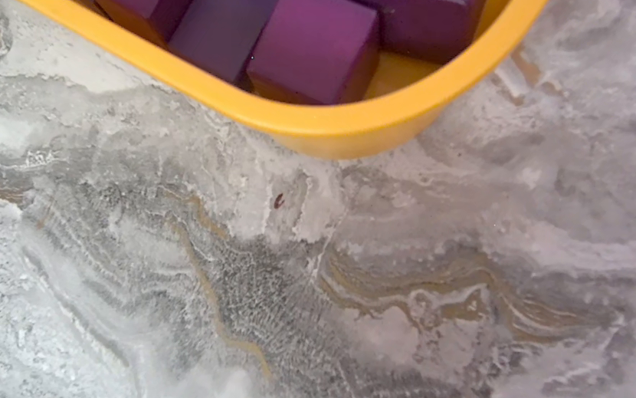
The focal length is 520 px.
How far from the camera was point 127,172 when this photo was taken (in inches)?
7.28

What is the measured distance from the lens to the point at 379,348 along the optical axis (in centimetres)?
16.5

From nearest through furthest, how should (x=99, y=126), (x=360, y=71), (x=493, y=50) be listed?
1. (x=493, y=50)
2. (x=360, y=71)
3. (x=99, y=126)

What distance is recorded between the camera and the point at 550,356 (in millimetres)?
161

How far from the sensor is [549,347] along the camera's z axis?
0.161 metres

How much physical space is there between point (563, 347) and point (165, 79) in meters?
0.133

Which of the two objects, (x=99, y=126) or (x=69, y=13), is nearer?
(x=69, y=13)

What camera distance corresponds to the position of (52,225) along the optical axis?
18.4 centimetres

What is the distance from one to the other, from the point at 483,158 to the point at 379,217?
37 mm

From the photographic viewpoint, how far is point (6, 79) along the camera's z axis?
198mm

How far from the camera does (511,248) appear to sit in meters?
0.168

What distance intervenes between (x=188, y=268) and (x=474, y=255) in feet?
0.309

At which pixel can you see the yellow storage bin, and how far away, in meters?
[317, 127], 0.111 meters

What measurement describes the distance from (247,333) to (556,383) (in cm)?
9.4

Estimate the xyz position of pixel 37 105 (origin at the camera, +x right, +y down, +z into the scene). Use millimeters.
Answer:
(-111, -34, 194)

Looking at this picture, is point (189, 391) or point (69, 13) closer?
point (69, 13)

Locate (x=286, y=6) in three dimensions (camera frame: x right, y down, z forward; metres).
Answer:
(-0.010, -0.052, 0.155)

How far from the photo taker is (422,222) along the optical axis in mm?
172
